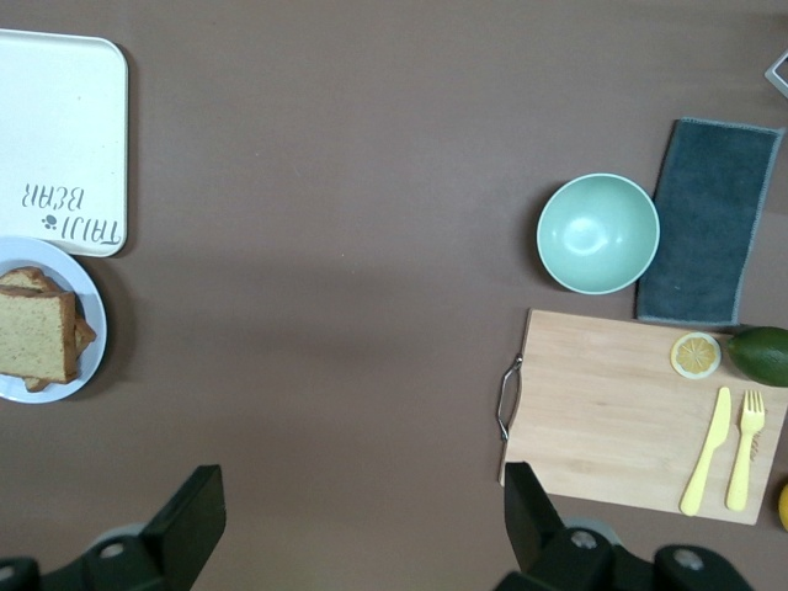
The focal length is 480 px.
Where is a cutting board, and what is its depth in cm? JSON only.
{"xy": [608, 425], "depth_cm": 59.5}
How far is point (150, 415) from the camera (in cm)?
64.9
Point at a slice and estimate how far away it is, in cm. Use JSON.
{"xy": [37, 320], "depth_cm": 56.6}
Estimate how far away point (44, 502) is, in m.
0.680
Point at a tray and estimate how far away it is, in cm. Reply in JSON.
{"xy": [64, 97], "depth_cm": 59.2}
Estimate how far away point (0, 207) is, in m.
0.619
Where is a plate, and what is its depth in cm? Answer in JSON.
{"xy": [17, 251], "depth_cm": 59.6}
